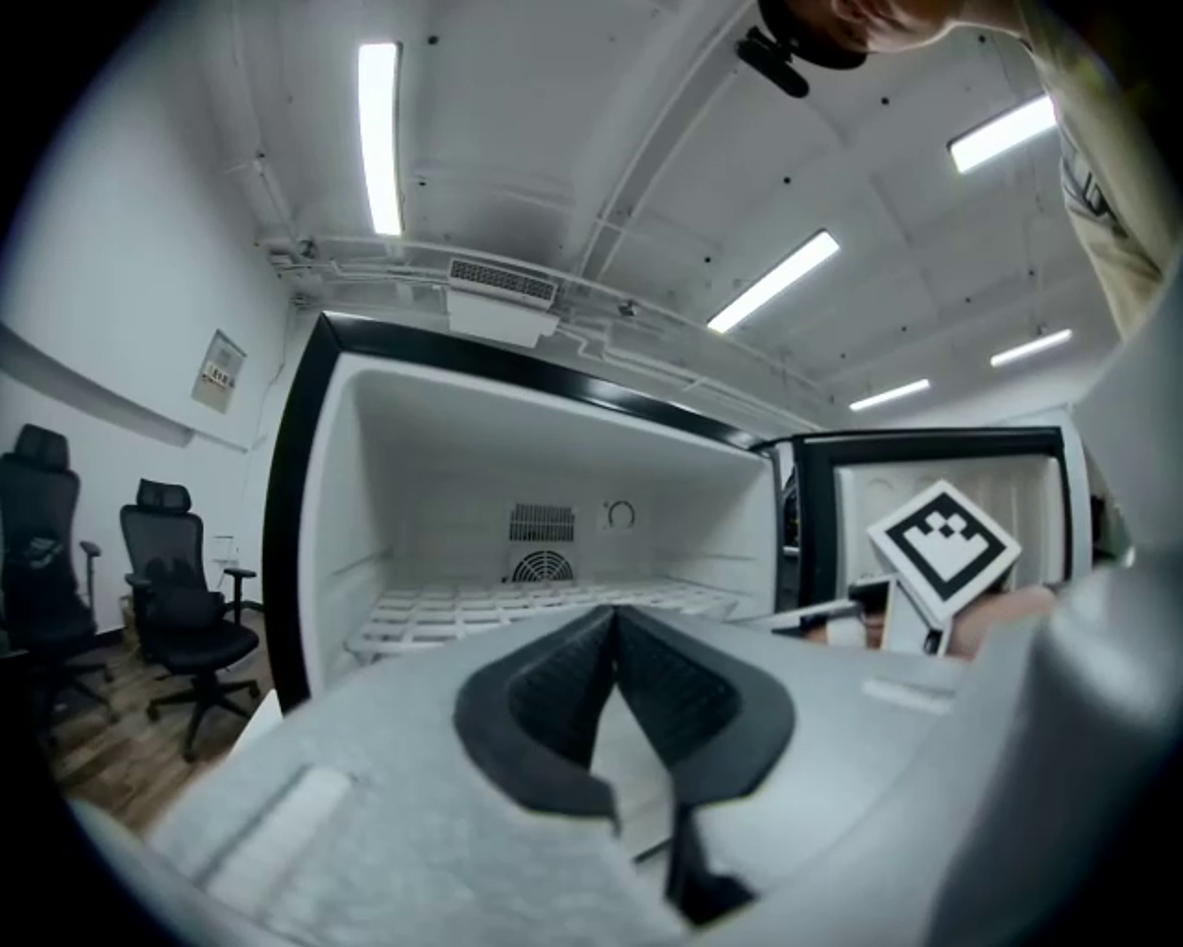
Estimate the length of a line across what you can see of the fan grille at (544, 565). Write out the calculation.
Actual size ≈ 6.9 cm
Endpoints: (515, 567), (569, 564)
Size in pixels = √((569 − 515)² + (567 − 564)²) = 54 px
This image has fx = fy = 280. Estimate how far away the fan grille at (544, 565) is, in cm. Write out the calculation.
Depth = focal length × actual size ÷ size in pixels = 280 × 6.9 ÷ 54 = 35.8 cm
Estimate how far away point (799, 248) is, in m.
1.267
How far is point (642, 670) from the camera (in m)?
0.085
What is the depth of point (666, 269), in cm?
230.2
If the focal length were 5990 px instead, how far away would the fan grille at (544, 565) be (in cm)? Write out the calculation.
Depth = focal length × actual size ÷ size in pixels = 5990 × 6.9 ÷ 54 = 765.4 cm
